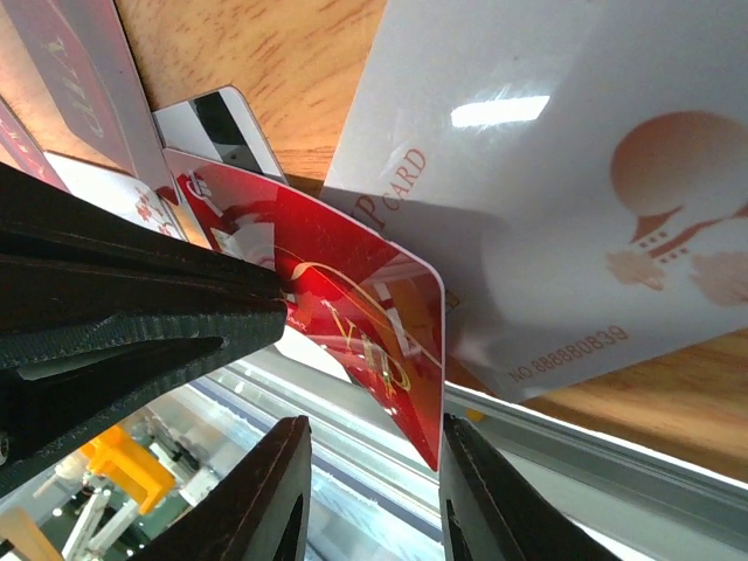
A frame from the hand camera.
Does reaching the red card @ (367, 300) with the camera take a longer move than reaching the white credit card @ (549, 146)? yes
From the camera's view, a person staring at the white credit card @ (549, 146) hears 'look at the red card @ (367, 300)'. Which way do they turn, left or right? left
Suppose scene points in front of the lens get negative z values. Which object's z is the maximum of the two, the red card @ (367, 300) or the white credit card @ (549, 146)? the white credit card
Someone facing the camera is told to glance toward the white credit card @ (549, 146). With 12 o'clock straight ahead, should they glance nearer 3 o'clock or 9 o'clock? 9 o'clock
